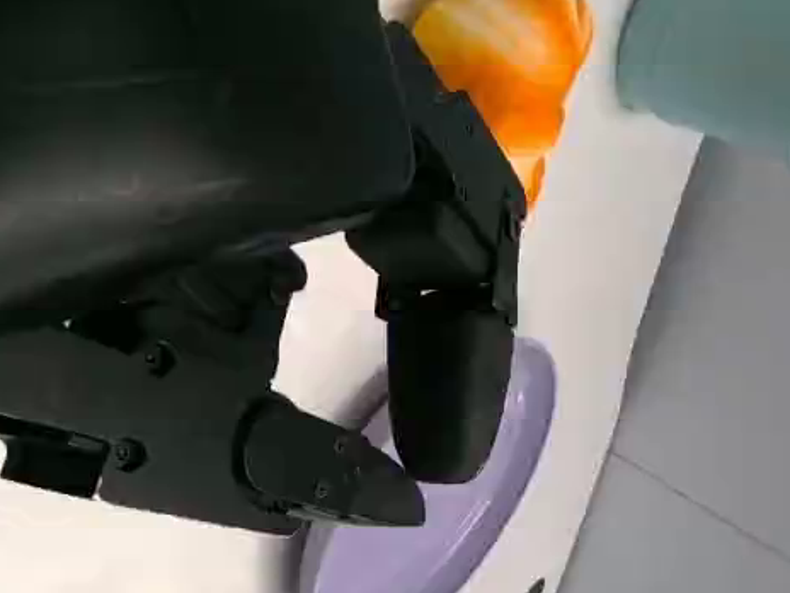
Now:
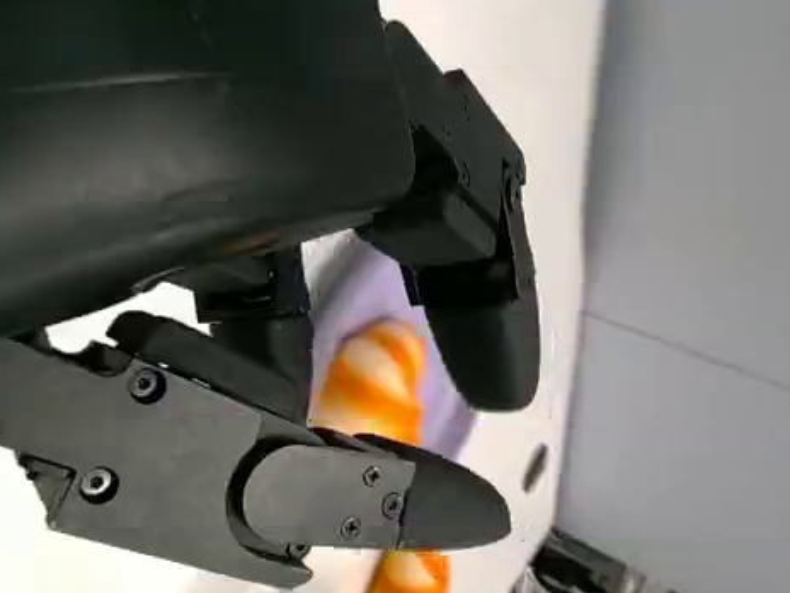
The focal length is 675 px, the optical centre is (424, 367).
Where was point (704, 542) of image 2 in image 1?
out of view
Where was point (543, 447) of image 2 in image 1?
[541, 583]
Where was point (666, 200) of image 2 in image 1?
[718, 357]
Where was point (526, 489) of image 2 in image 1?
out of view
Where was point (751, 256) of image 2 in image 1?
out of view
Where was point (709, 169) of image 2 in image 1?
[768, 336]
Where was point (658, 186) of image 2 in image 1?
[712, 342]
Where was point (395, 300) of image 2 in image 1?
hidden
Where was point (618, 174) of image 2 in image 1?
[674, 322]
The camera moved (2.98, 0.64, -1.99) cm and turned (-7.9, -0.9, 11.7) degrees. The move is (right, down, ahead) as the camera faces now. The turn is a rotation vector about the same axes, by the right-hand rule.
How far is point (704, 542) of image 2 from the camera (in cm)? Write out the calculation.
Same point in image 1: out of view, so can't triangulate
Depth: about 69.7 cm
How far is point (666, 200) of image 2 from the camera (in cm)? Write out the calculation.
Same point in image 1: (718, 357)
Lens distortion: small
Without the rotation = (718, 357) rotated by (7.9, 0.9, -11.7) degrees = (718, 201)
Disparity in x = 718 - 666 = 52 px
Pixels from centre = 718 - 424 = 294 px
Depth = (focal length * move right - pixels from centre * move ahead) / disparity = (675 * 2.98 - 294 * (-1.99)) / 52 = (2011.5 - (-585.06)) / 52 = 2596.56 / 52 = 49.9 cm
